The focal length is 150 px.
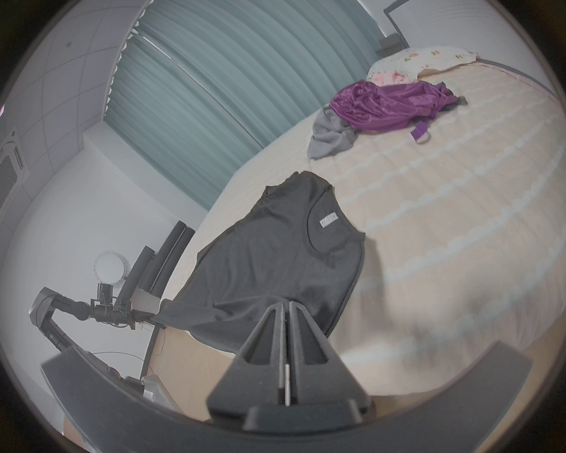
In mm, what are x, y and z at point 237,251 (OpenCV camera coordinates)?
(-123, 66, 404)

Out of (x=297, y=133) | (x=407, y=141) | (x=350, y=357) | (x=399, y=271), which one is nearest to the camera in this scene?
(x=350, y=357)

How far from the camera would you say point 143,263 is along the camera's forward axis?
1588 mm

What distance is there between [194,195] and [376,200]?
2816 millimetres

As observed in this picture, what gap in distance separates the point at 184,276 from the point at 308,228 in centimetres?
65.2

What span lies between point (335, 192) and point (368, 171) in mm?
78

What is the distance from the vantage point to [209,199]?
96.61 inches

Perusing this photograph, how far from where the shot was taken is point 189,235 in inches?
85.71

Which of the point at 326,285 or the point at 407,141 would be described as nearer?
the point at 326,285

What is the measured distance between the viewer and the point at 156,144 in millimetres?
1688

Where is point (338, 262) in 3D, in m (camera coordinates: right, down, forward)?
(0.075, 0.049, 0.195)

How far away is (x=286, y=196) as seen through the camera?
39.9 centimetres

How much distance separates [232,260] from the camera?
0.392 meters

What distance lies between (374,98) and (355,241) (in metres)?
0.374

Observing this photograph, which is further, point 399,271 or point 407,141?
point 407,141

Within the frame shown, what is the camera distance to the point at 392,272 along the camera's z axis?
14.5 centimetres

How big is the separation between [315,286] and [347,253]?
0.199 ft

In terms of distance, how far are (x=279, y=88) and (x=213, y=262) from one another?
1.604 metres

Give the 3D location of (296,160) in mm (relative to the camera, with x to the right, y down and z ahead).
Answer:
(51, -249, 546)

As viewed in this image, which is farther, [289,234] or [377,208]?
[289,234]

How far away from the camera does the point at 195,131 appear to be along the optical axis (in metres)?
1.559

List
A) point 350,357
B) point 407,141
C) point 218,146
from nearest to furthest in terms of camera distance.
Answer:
1. point 350,357
2. point 407,141
3. point 218,146

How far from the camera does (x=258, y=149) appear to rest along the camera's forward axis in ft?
5.478
